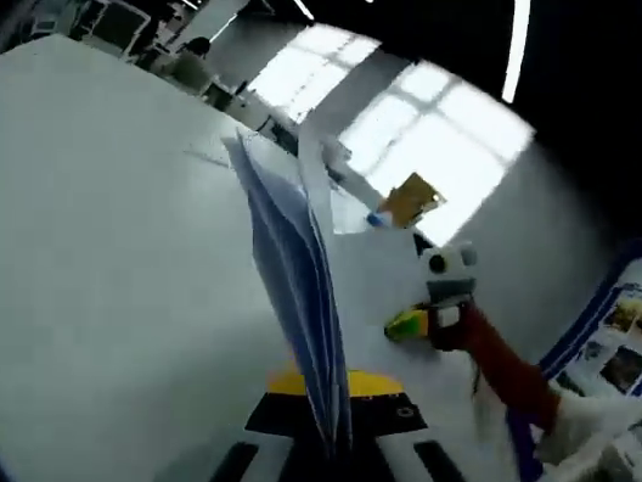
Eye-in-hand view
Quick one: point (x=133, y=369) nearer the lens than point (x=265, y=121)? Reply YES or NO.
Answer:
YES
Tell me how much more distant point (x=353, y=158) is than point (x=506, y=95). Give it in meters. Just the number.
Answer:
1.14
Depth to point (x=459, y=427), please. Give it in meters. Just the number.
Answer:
0.25
